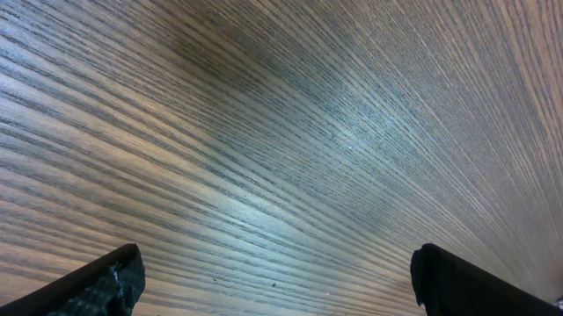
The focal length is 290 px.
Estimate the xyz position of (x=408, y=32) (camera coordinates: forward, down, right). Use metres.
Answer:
(0.117, -0.052, 0.052)

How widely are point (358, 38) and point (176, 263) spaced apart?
145mm

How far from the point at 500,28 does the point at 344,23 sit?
0.080 m

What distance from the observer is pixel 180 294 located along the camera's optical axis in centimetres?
17.5

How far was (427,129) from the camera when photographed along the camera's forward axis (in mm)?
153

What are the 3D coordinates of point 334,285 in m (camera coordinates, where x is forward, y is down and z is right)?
(0.226, 0.101, 0.042)

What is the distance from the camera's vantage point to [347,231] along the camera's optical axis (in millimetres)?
187

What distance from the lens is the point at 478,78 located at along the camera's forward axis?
0.143 m

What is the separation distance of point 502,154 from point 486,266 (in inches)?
7.08

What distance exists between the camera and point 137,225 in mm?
134

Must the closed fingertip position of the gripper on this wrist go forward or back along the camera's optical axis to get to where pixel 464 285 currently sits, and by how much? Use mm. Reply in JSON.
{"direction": "back", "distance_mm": 22}

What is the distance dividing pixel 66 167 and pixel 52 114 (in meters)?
0.022

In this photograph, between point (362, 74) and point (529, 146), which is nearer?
point (362, 74)

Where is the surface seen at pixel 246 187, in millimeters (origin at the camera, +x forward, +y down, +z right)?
(140, 14, -17)

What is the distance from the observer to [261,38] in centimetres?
10.1

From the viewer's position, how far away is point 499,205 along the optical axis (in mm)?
230

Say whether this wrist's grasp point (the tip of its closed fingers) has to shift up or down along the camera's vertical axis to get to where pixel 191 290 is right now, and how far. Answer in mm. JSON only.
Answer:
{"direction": "down", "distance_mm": 48}

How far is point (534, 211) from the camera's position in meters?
0.257

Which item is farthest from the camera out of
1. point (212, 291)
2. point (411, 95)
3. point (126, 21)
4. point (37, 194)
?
point (212, 291)

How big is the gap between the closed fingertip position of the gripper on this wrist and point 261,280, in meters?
0.108

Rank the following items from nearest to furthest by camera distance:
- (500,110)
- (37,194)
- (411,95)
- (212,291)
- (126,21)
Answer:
(126,21) → (37,194) → (411,95) → (500,110) → (212,291)

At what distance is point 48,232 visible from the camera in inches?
4.80

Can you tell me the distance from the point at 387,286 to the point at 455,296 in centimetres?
20.2

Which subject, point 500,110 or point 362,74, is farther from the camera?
point 500,110

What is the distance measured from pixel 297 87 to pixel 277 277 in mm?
136

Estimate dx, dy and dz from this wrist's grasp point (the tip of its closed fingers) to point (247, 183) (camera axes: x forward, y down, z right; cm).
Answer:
(4.3, -2.2, -1.6)

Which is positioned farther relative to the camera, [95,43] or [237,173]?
[237,173]
